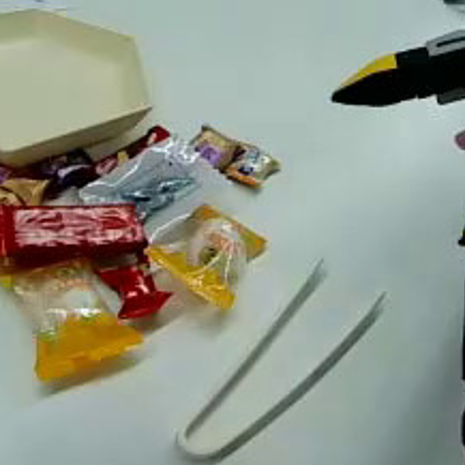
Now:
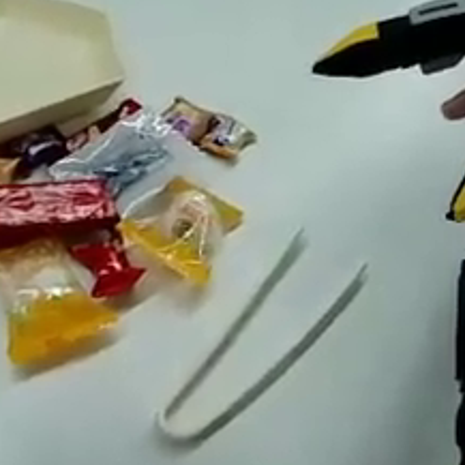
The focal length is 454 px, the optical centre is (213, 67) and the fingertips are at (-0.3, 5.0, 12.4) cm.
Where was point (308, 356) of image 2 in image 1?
[325, 381]
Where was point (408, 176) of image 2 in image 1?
[423, 205]
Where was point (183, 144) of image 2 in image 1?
[210, 172]
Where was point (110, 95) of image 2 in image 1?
[139, 121]
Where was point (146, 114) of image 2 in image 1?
[175, 141]
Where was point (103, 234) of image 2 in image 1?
[131, 258]
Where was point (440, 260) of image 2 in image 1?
[451, 284]
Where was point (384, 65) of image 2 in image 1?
[401, 95]
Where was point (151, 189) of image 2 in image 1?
[178, 215]
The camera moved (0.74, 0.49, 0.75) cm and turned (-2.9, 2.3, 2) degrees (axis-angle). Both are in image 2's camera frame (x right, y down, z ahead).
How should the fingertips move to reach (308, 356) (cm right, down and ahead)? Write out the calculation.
Same point in image 1: (325, 381)
Lens distortion: too large to triangulate
Estimated depth ≈ 18.7 cm
Right of the camera ≈ 4.7 cm
Down from the camera ≈ 14.3 cm
From the fingertips = (right, down, depth) - fingertips = (4.7, 14.3, 18.7) - (-0.3, 5.0, 12.4) = (5.0, 9.3, 6.3) cm
Between the fingers? no
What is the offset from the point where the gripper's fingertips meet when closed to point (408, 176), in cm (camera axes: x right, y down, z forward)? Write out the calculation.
Same point in image 1: (423, 205)
Lens distortion: too large to triangulate
Estimated depth ≈ 32.9 cm
Right of the camera ≈ 15.4 cm
Down from the camera ≈ 8.7 cm
From the fingertips = (right, down, depth) - fingertips = (15.4, 8.7, 32.9) - (-0.3, 5.0, 12.4) = (15.7, 3.7, 20.5) cm
Between the fingers? no
